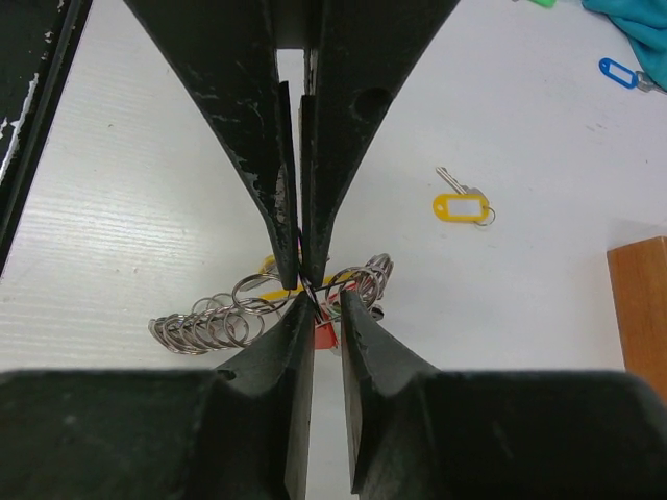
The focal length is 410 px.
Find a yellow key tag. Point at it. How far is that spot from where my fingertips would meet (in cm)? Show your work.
Where the fingertips would meet: at (328, 297), depth ≈ 14.9 cm
Yellow key tag: at (450, 207), depth ≈ 32.2 cm
Forward = object depth - fingertip depth = 32.2 - 14.9 = 17.3 cm
Right of the fingertips ≈ 9.5 cm
Down from the fingertips ≈ -5.1 cm
Distance = √(forward² + right² + down²) = √(17.3² + 9.5² + (-5.1)²) = 20.4 cm
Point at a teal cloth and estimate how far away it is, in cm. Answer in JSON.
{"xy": [640, 18], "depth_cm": 44.1}
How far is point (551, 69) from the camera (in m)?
0.401
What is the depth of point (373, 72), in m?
0.072
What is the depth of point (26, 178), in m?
0.245
